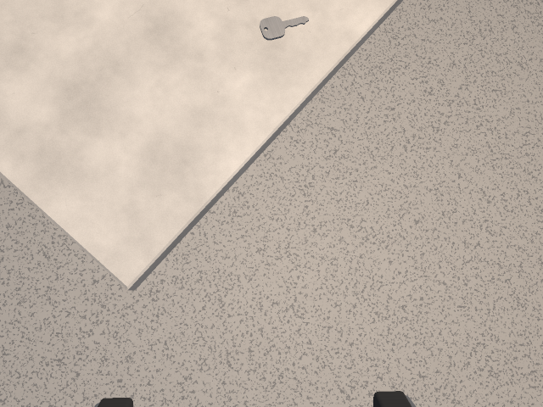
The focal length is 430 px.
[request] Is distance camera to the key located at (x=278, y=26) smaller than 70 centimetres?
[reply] yes
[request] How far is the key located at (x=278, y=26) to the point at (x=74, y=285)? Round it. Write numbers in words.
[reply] eighty-nine centimetres
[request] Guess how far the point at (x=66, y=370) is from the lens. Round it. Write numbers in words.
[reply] one hundred one centimetres
